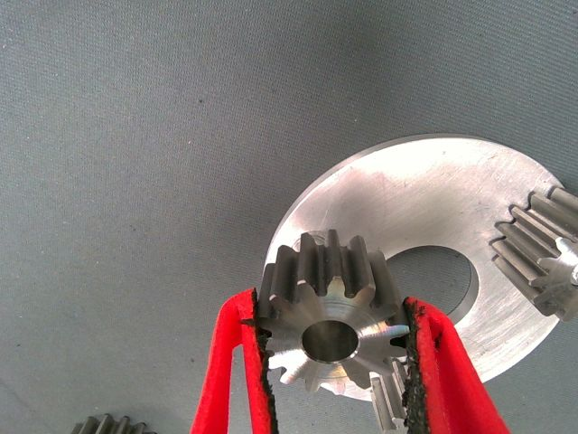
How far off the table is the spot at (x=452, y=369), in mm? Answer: about 80 millimeters
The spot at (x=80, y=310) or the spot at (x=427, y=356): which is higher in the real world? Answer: the spot at (x=427, y=356)
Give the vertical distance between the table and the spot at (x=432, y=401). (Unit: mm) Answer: about 88 millimeters
